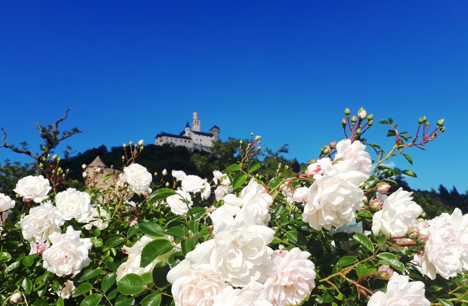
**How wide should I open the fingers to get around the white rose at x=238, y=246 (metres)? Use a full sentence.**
The white rose at x=238, y=246 measures 0.069 m across.

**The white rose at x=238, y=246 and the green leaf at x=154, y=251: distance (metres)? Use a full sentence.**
distance from the white rose at x=238, y=246 to the green leaf at x=154, y=251 is roughly 0.099 m

